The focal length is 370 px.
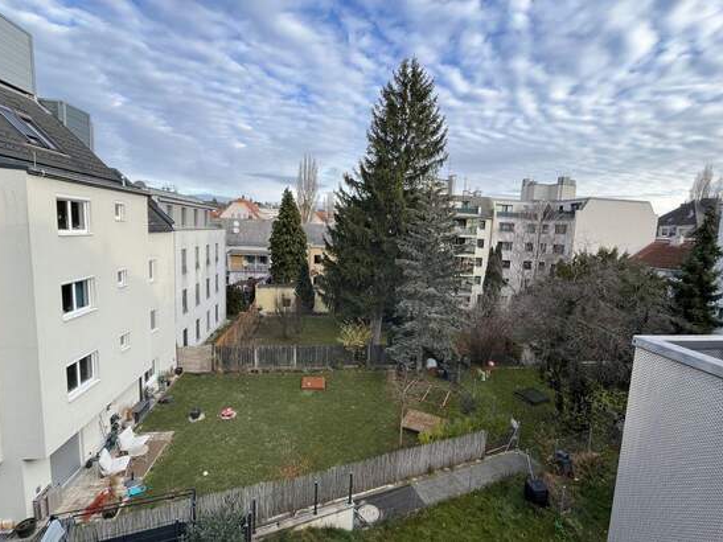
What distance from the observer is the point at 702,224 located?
17.1 m

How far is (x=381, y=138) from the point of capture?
21.3m

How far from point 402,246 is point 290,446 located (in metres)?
10.3

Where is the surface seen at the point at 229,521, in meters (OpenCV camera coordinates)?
(-2.53, 4.81, 7.13)

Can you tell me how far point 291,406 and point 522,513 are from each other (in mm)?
9509

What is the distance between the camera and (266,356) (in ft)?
63.6

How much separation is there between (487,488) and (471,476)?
596 mm

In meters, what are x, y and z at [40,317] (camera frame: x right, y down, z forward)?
(-7.51, 1.10, 8.83)

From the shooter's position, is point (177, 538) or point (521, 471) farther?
point (521, 471)

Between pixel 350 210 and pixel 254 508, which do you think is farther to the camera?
pixel 350 210

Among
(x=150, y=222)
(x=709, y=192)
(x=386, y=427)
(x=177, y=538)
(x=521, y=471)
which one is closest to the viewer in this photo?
(x=177, y=538)

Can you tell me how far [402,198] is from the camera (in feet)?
66.6

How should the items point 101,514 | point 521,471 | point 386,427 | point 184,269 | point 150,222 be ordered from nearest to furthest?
1. point 101,514
2. point 521,471
3. point 386,427
4. point 150,222
5. point 184,269

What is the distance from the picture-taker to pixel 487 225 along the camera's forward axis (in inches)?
1617

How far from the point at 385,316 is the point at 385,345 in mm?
3953

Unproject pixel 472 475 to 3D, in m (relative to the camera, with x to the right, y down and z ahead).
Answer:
(3.35, 6.15, 10.95)

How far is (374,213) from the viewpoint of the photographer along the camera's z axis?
21672mm

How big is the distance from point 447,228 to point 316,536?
13.7 metres

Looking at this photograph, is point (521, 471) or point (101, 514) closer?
point (101, 514)

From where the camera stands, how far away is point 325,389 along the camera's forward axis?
690 inches

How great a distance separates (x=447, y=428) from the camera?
11.9 metres

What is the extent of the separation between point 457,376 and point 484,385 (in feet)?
4.57

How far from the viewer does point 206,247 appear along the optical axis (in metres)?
23.5
